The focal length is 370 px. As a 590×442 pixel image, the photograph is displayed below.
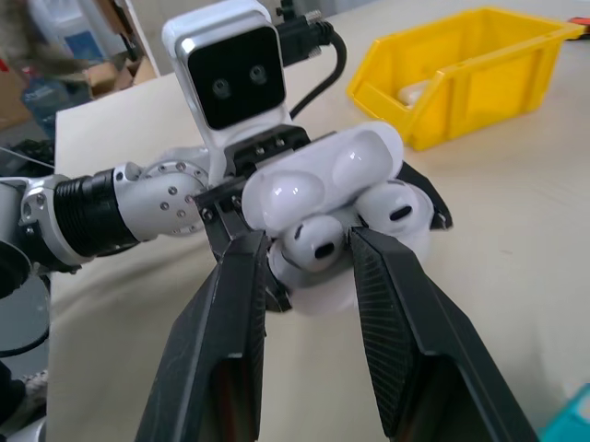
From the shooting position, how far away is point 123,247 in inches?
10.68

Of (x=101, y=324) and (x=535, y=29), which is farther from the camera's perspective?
(x=535, y=29)

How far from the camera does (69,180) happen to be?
0.832 ft

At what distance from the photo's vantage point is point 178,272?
303mm

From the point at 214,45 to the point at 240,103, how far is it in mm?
29

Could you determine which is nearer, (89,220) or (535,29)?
(89,220)

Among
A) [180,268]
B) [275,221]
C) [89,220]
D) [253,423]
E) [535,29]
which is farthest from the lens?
[535,29]

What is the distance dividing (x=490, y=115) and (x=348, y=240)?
1.093 ft

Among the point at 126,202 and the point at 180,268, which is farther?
the point at 180,268

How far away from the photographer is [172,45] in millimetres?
156

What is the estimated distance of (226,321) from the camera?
6.3cm

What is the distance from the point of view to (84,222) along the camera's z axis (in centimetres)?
24.3

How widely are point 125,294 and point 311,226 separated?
0.787 ft

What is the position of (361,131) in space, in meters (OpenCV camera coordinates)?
(0.023, -0.028, 0.115)

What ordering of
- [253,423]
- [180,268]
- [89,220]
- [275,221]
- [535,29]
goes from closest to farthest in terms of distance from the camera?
[253,423] < [275,221] < [89,220] < [180,268] < [535,29]

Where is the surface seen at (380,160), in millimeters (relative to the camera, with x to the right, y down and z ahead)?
(29, -19, 116)

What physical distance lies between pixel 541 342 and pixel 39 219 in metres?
0.32

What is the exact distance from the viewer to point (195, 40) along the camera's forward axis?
0.15 meters

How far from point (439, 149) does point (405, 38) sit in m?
0.14

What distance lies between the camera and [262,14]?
0.16 meters

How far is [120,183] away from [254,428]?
0.22m

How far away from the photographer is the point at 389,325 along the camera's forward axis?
0.220 ft

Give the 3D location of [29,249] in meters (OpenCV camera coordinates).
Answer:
(-0.173, 0.020, 0.240)
